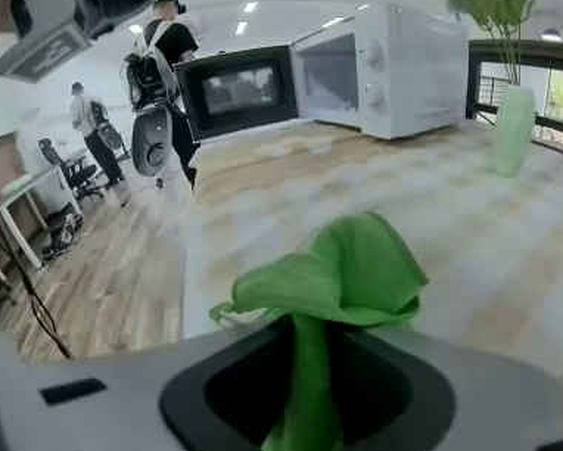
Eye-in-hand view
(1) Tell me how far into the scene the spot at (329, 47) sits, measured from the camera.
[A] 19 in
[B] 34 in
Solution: [A] 19 in
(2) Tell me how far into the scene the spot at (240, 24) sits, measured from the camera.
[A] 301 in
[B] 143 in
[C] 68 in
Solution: [B] 143 in
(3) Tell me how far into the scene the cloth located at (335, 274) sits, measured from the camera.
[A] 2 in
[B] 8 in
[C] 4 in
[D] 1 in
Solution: [C] 4 in
